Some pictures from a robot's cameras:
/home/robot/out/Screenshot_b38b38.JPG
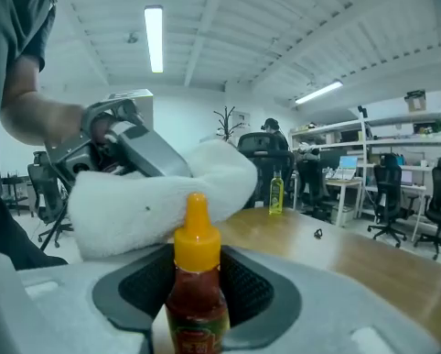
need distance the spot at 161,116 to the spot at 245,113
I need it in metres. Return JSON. {"estimate_m": 1.92}
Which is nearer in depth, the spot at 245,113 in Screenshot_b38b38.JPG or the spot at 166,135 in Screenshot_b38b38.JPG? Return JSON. {"estimate": "spot at 166,135 in Screenshot_b38b38.JPG"}
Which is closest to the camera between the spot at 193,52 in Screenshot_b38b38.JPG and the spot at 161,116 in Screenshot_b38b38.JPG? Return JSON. {"estimate": "spot at 193,52 in Screenshot_b38b38.JPG"}
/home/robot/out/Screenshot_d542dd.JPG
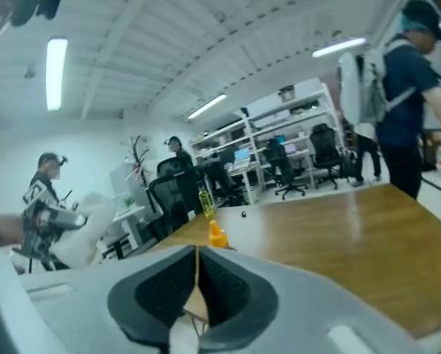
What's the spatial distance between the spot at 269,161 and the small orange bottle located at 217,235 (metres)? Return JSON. {"estimate_m": 2.57}
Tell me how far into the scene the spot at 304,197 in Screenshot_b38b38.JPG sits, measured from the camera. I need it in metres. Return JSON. {"estimate_m": 2.25}
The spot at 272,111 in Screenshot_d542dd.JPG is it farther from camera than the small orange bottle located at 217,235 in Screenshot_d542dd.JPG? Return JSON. {"estimate": true}
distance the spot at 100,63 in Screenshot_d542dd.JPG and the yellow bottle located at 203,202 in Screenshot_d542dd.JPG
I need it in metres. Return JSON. {"estimate_m": 2.22}
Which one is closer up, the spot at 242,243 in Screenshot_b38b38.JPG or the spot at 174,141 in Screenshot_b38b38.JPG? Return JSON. {"estimate": "spot at 242,243 in Screenshot_b38b38.JPG"}
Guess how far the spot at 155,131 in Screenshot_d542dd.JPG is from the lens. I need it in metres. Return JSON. {"estimate_m": 3.26}
